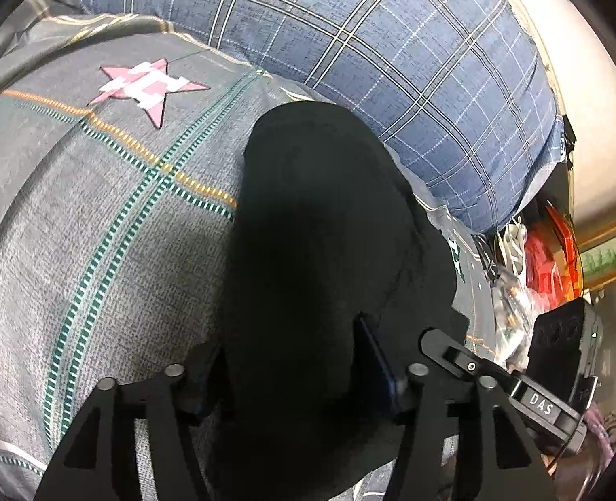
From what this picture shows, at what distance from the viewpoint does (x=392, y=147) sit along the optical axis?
397 millimetres

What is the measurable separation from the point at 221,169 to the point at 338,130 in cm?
8.2

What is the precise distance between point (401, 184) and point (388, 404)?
123 mm

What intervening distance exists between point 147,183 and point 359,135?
12.2cm

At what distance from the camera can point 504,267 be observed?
1.726 feet

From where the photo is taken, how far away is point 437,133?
357 mm

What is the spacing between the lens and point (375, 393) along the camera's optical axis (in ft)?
0.261

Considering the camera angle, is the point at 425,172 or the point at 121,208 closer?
the point at 121,208

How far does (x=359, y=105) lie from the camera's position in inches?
13.17

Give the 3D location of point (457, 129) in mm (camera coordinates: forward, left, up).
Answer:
(348, -267, 215)

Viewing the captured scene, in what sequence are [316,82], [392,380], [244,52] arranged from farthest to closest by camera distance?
[316,82], [244,52], [392,380]

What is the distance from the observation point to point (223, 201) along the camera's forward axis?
144mm

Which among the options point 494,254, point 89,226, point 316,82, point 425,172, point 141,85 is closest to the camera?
point 89,226

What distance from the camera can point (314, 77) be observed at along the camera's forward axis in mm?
296

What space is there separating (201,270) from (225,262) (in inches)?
0.59

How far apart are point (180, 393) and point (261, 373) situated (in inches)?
1.21

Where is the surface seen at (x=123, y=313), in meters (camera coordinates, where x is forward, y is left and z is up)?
(0.093, 0.088, -0.030)

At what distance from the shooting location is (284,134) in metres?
0.109

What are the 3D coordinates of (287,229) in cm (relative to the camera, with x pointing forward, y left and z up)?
(9.7, 0.8, 0.8)

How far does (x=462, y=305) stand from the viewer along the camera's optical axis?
12.56 inches

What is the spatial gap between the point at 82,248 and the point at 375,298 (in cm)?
14.8

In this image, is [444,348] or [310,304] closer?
[310,304]

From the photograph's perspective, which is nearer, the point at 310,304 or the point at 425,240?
the point at 310,304
